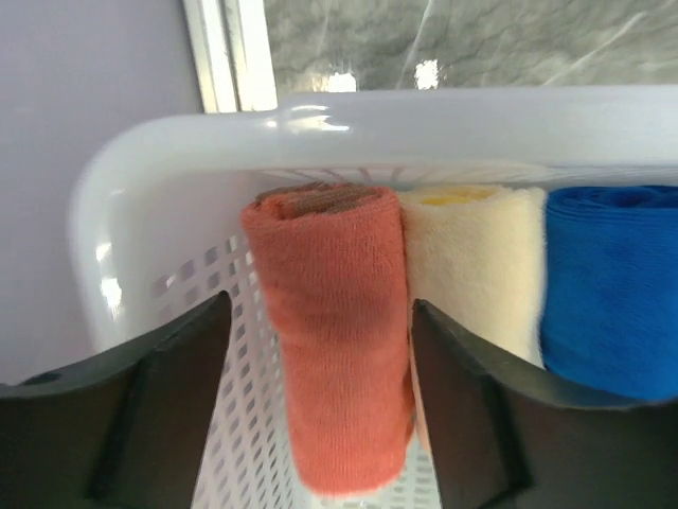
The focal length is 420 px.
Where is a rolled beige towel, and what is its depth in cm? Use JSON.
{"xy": [471, 265], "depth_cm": 15.1}
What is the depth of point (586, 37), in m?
0.169
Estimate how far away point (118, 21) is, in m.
0.148
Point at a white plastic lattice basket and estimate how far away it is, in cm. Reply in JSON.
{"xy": [424, 117], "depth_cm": 9.7}
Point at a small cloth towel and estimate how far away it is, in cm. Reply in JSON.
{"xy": [339, 339], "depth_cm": 15.8}
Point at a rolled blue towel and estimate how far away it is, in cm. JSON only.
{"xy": [609, 286], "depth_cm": 15.0}
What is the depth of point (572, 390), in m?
0.071
